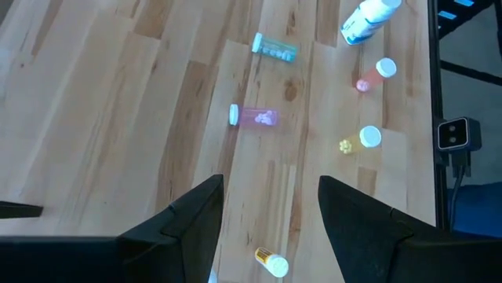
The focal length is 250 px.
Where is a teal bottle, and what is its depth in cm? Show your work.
Position in the image: (274, 48)
Opposite edges: (253, 41), (296, 55)
Size in pixels = sqrt((296 - 253)**2 + (55 - 41)**2) = 45 px
Physical size ~ 6.7 cm
Distance from the camera = focal length * physical size / size in pixels = 250 * 6.7 / 45 = 37.2 cm
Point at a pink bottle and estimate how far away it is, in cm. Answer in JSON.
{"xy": [252, 118], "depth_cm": 35.5}
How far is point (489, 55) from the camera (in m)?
1.76
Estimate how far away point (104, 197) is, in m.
0.29
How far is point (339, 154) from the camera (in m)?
0.37
